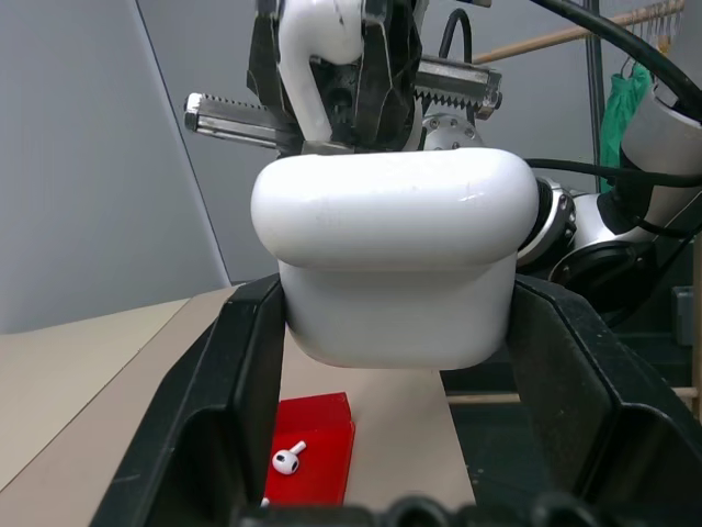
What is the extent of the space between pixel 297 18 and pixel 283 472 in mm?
281

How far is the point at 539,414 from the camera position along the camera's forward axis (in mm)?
77

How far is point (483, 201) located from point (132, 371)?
1.883ft

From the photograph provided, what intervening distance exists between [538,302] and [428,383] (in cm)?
29.9

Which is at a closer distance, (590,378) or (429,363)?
(590,378)

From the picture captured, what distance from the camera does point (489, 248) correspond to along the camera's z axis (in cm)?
7.4

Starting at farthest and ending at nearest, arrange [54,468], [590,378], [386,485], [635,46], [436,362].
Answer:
[54,468]
[386,485]
[635,46]
[436,362]
[590,378]

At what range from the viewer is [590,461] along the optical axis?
6.3cm

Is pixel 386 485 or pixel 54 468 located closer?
pixel 386 485

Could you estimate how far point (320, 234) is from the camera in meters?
0.075

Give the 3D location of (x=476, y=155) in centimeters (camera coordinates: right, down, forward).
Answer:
(2.2, -1.9, 7.4)

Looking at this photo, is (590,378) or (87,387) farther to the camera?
(87,387)

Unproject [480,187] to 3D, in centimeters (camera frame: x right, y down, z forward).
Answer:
(2.1, -1.3, 7.1)

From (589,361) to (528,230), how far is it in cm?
2.4

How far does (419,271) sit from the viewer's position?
8.6 cm

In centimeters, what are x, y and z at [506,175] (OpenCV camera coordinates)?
(2.6, -1.5, 7.2)

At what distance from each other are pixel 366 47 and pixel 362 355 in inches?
3.22

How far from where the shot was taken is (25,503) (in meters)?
0.346

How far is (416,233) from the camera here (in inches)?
2.90

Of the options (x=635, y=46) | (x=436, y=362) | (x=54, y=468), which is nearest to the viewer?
(x=436, y=362)

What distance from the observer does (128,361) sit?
0.573m

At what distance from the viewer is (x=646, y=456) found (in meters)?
0.059

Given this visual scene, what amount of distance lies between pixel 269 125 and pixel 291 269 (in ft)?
0.266
